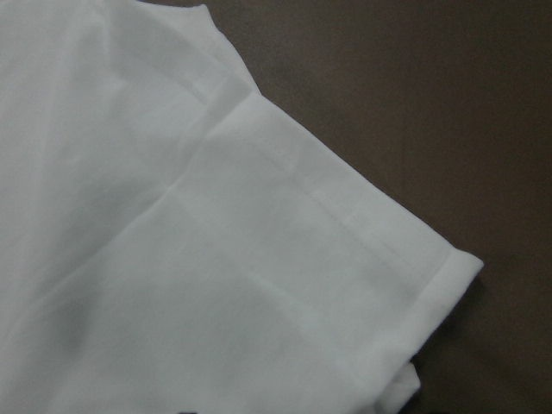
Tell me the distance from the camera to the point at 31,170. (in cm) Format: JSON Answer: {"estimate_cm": 20.4}
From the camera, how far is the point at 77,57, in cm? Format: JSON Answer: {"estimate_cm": 22.1}
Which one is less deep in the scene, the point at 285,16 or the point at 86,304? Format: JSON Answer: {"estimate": "point at 86,304"}
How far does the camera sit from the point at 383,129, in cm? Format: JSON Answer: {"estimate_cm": 18.0}
